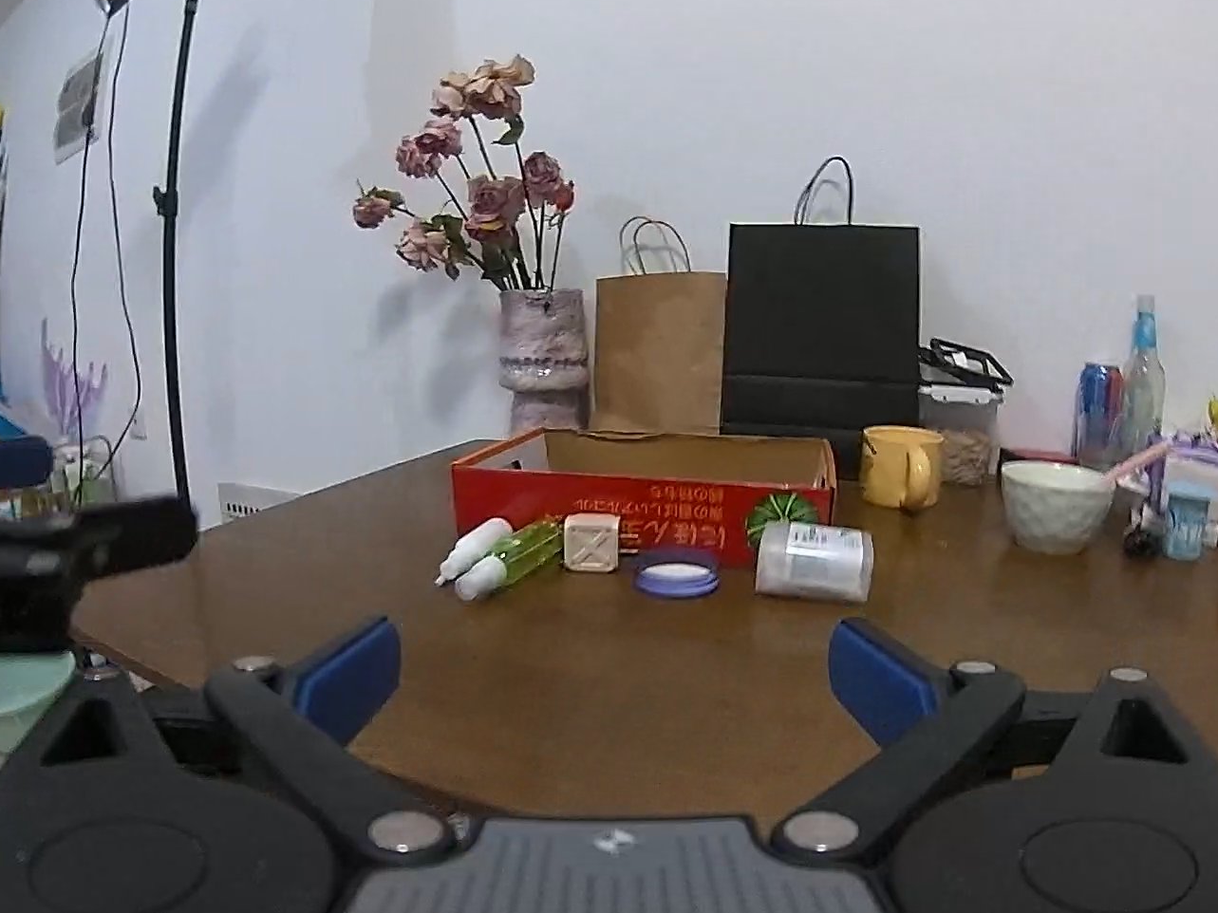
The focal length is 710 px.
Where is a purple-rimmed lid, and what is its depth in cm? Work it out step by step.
Location: (665, 571)
Endpoints: (634, 573), (718, 573)
Apparent span = 718 - 634 = 84 px
Physical span ≈ 6.2 cm
Depth = focal length * physical span / apparent span = 710 * 6.2 / 84 = 52.4 cm
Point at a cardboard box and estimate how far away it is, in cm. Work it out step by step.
Location: (670, 486)
Endpoints: (453, 491), (832, 504)
Apparent span = sqrt((832 - 453)^2 + (504 - 491)^2) = 379 px
Physical span ≈ 31.7 cm
Depth = focal length * physical span / apparent span = 710 * 31.7 / 379 = 59.4 cm
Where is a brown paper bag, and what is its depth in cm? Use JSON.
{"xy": [660, 327], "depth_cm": 96.7}
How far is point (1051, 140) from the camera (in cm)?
77.0
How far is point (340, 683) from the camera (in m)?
0.099
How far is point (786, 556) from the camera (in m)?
0.479
